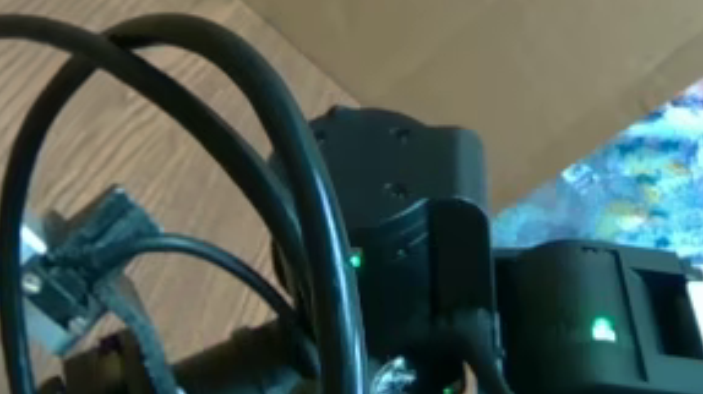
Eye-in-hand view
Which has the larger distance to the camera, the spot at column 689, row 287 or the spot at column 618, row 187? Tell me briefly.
The farther one is the spot at column 618, row 187.
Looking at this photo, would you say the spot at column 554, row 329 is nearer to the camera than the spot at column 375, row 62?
yes
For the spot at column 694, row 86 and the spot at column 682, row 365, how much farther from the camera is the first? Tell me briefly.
My estimate is 23.9 in.
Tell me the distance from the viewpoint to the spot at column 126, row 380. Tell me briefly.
The depth is 10.7 in.
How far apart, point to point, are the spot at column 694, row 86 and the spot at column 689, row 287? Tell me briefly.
Close to 25.6 in.
